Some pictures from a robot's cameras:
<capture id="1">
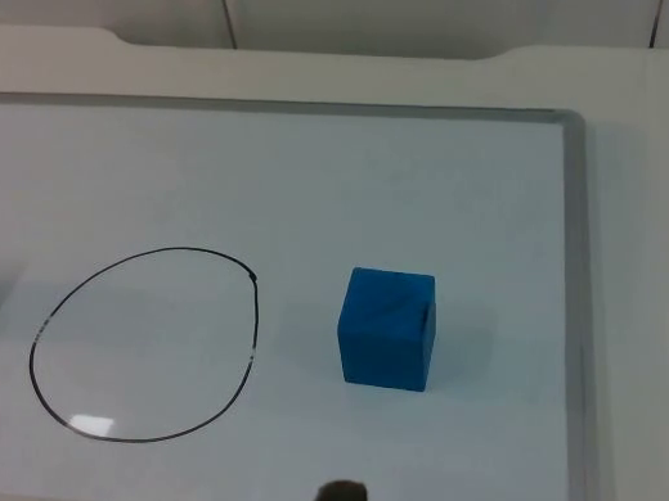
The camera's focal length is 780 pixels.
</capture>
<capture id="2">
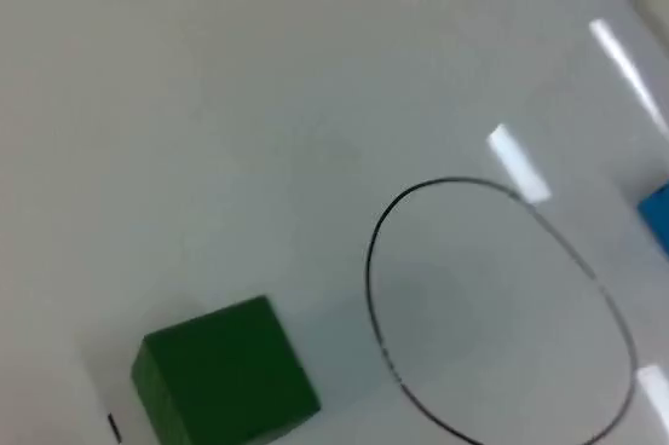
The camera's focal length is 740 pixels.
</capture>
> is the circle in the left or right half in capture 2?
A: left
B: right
B: right
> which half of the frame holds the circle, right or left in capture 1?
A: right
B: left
B: left
